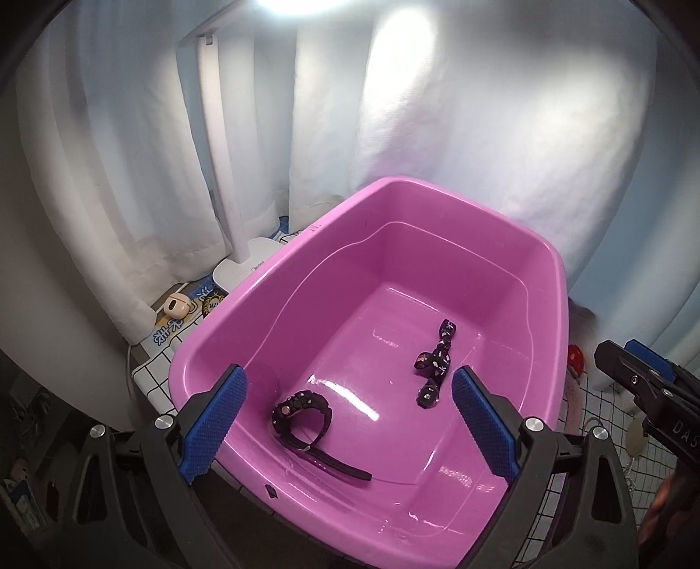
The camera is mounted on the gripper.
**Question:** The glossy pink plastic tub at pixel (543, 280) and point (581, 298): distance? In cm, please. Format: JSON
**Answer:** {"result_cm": 19.1}

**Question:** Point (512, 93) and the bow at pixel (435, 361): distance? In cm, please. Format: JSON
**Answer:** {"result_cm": 35.7}

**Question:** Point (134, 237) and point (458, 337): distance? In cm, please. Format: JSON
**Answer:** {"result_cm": 52.0}

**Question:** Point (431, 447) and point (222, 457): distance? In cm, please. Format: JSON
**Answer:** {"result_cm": 25.5}

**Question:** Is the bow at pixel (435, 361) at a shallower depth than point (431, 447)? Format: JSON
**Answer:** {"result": false}

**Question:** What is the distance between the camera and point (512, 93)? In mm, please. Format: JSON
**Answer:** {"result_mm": 211}

